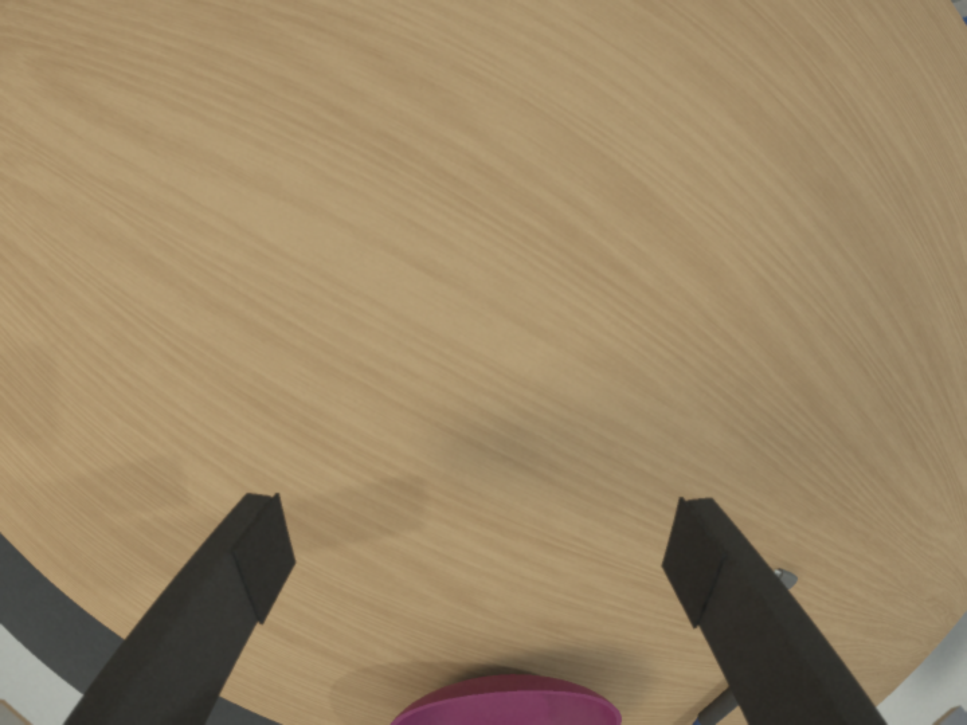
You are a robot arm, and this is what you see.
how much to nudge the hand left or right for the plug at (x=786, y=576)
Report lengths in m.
That's 0.167 metres right.

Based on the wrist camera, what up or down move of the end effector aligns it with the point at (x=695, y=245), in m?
Shift 0.072 metres up to line up.

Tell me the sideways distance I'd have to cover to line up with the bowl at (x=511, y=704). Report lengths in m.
For the bowl at (x=511, y=704): 0.017 metres right.

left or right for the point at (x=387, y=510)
For the point at (x=387, y=510), it's left.

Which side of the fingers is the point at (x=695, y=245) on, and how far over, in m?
0.074 metres right or so.

